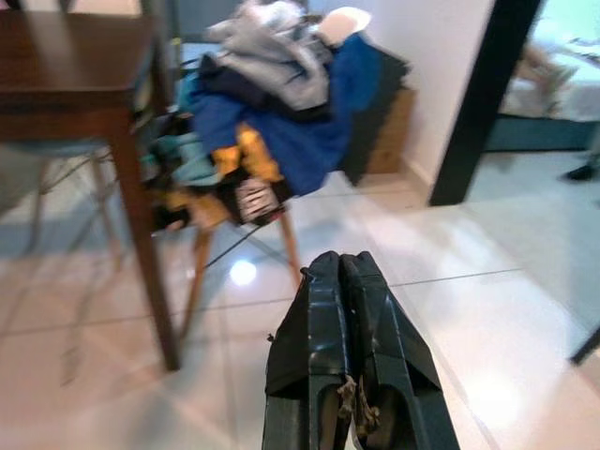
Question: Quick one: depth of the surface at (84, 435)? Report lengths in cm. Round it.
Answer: 83 centimetres

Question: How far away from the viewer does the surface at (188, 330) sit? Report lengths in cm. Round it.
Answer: 108 centimetres

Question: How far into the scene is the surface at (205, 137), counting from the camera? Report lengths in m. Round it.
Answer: 0.70 metres

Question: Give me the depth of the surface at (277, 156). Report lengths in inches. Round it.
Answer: 28 inches

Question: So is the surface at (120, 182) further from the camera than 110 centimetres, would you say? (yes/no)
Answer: no

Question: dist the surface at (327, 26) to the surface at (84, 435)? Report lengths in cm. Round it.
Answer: 103 centimetres

